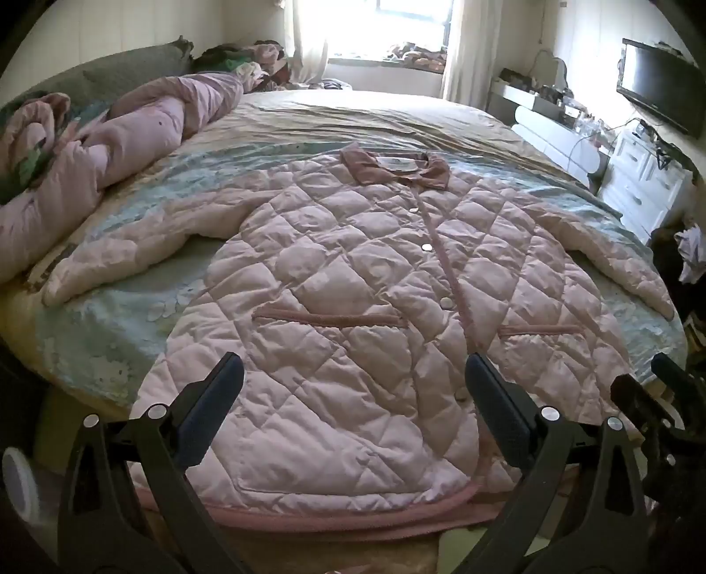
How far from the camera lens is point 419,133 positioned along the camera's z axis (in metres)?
0.771

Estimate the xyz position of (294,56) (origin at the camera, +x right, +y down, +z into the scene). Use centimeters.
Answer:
(-55.5, -214.3, 188.2)

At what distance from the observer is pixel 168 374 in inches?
6.77

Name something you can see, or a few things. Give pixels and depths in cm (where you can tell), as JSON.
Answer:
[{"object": "bed", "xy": [165, 283], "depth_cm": 31.2}, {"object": "large pink quilted coat", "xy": [353, 282], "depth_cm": 28.2}, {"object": "rolled pink duvet", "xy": [110, 146]}]

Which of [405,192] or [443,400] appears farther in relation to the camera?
[405,192]

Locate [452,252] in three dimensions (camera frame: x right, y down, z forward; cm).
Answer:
(13.3, -3.8, 34.2)

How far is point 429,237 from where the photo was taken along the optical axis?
1.206 feet

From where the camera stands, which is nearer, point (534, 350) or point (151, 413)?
point (151, 413)

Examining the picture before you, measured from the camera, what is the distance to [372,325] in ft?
0.811

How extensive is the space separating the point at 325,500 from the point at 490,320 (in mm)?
231

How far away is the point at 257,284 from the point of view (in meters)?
0.271

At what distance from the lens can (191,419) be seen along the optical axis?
6.5 centimetres

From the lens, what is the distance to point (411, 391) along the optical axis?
0.711 ft

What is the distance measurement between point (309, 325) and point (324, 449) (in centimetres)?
11.4

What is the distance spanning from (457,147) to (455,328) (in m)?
0.699

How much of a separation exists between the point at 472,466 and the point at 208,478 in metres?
0.207

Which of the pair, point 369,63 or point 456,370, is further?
point 369,63

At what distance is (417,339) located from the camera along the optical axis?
0.245 metres
